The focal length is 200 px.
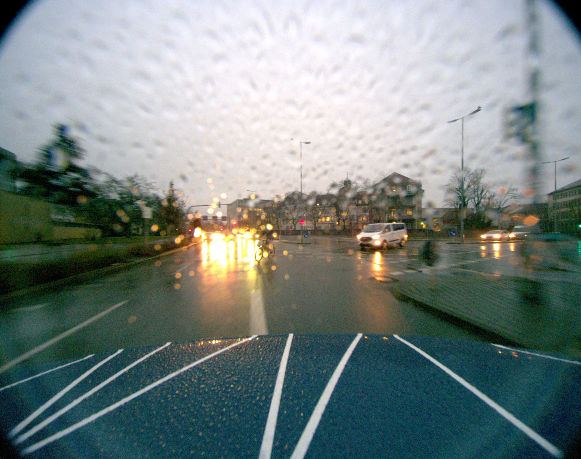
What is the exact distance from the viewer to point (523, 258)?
416 centimetres

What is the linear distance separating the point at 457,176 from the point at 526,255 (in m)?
80.9

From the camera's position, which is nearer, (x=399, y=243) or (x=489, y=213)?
(x=399, y=243)

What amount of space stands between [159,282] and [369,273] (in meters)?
7.51

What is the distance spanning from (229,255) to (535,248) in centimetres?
1438

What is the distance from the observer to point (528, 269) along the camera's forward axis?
155 inches

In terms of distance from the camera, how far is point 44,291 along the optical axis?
5977 mm

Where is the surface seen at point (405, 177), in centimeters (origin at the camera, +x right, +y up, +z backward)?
(4094, 1942, -7352)

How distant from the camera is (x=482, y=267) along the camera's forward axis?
28.0 ft

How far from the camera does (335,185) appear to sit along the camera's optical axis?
65.7m

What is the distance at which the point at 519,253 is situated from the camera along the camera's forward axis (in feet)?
13.2

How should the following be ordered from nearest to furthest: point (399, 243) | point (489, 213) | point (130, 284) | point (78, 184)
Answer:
point (130, 284) < point (78, 184) < point (399, 243) < point (489, 213)

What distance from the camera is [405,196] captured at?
70608mm

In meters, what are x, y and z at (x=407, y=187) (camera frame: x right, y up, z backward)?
(40.17, 15.55, -70.84)

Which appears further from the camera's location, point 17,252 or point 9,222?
point 9,222

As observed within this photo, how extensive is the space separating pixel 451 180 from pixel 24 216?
316ft

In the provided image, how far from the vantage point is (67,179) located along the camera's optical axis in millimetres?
7397

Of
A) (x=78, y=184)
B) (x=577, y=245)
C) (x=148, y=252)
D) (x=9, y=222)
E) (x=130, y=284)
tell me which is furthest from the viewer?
(x=9, y=222)

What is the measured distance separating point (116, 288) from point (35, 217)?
34.1 m

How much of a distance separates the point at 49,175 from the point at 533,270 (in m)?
13.6

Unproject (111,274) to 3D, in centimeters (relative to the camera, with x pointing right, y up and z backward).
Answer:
(-785, -185, -888)

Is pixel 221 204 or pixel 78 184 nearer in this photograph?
pixel 78 184

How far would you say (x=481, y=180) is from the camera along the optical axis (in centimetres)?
7155
